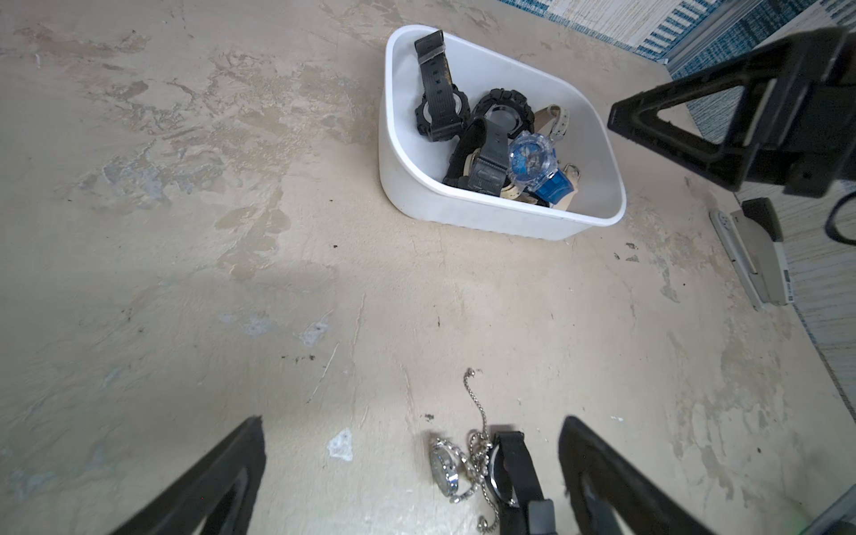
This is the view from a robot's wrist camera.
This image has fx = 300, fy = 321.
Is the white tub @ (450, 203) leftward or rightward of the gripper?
right
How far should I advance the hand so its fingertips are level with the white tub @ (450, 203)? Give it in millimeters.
152
